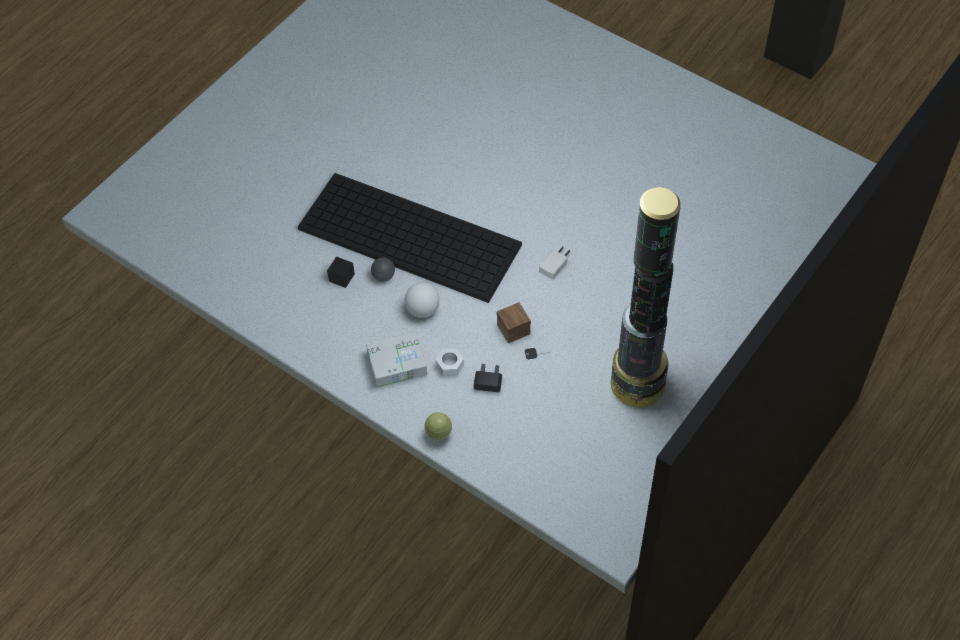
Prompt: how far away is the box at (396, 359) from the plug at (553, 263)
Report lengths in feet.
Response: 1 foot

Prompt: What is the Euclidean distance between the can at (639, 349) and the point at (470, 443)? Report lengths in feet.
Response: 1 foot

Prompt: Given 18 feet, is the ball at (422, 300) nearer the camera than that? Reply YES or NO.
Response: YES

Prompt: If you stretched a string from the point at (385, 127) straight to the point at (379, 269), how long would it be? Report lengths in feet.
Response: 1 foot

